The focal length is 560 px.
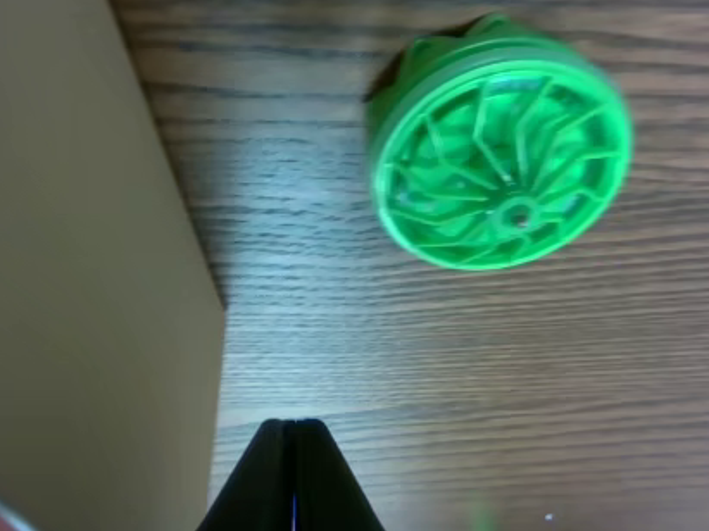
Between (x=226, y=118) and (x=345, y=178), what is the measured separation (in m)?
0.033

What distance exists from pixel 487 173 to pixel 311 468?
0.214 feet

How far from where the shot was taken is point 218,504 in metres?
0.064

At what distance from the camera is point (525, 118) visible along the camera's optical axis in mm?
108

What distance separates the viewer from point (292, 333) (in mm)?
178

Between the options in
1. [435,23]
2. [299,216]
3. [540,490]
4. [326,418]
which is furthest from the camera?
[540,490]

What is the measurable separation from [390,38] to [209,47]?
39mm

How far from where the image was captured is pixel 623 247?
0.166m

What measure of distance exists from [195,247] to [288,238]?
0.025m

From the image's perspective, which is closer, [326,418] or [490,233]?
[490,233]

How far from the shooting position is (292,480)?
0.079 metres

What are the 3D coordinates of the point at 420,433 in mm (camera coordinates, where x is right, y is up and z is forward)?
(24, -64, 221)

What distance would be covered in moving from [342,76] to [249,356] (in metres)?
0.099

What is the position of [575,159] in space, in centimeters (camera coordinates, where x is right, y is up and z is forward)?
(4.2, 2.1, 11.3)

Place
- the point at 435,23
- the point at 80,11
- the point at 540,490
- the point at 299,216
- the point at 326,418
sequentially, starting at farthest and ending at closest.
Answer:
the point at 540,490 > the point at 326,418 > the point at 299,216 > the point at 435,23 > the point at 80,11

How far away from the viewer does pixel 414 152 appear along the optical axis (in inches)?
4.44

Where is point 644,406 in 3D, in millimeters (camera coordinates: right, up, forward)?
(105, -51, 220)

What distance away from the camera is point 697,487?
26.5 cm

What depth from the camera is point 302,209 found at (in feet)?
0.480

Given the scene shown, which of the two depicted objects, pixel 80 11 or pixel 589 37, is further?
pixel 589 37

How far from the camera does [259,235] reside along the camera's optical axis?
150mm

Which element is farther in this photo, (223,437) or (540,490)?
(540,490)
